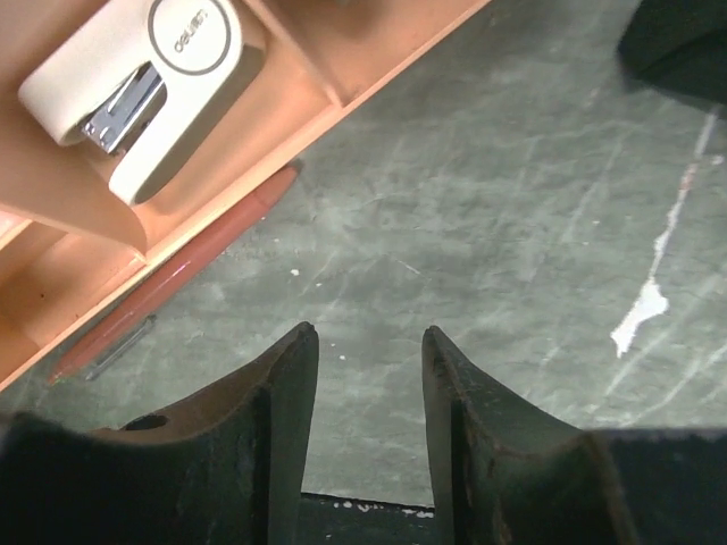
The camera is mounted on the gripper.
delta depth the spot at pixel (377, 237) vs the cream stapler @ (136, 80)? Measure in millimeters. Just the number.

67

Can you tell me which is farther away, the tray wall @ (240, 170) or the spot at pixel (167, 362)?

spot at pixel (167, 362)

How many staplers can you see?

Just one

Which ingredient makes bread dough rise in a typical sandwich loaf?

Yeast

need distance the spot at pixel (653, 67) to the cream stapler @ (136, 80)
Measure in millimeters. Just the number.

166

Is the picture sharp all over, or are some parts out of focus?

The middle of the scene is fairly clear, but the gripper fingers close to the camera look blurry.

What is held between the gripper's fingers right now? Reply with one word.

Nothing

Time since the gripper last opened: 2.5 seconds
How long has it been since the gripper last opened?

It has been 2.5 seconds since the gripper last opened.

